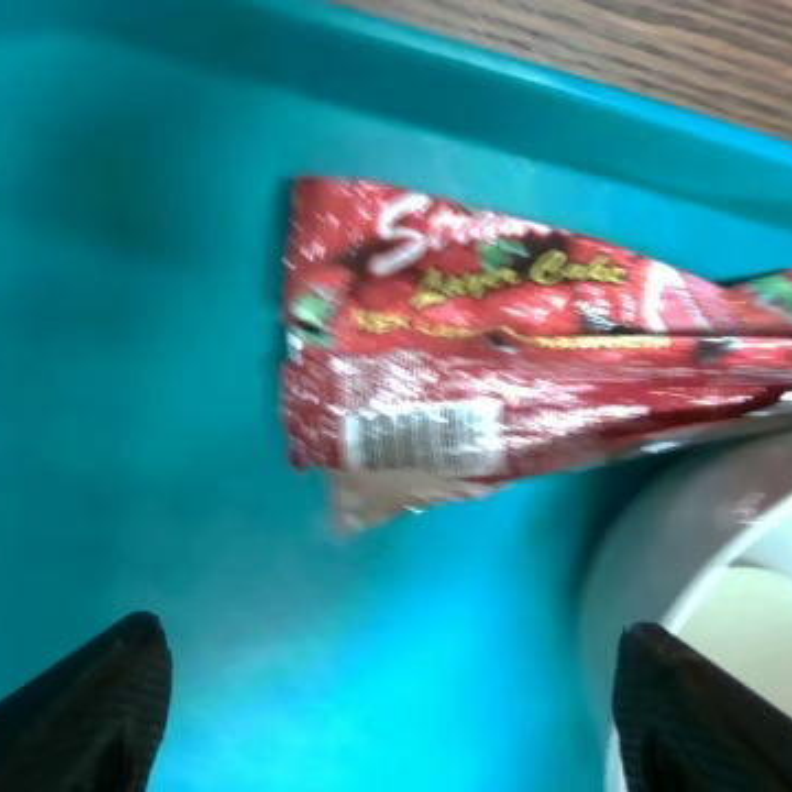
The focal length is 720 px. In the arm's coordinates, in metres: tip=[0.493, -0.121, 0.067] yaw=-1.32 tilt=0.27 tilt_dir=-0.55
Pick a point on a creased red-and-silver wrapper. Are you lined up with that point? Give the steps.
Creased red-and-silver wrapper: pixel (509, 348)
Where the gripper would land: (335, 472)
Error right in the image ≈ 0.033 m
Error up in the image ≈ 0.030 m
Image right, in the arm's axes = (cos(yaw), sin(yaw)) = (cos(-1.32), sin(-1.32)) = (0.248, -0.969)
Image up, in the arm's axes = (-sin(yaw), cos(yaw)) = (0.969, 0.248)
Move = error right × image right + error up × image up = 0.033 × (0.248, -0.969) + 0.030 × (0.969, 0.248) = (0.037, -0.025) m
Goal = tip + move = (0.493, -0.121) + (0.037, -0.025) = (0.530, -0.146) m
Length of the move = √(0.037² + (-0.025)²) = 0.045 m
Lined up (within 0.02 m)? 0.045 ≥ 0.02, so no
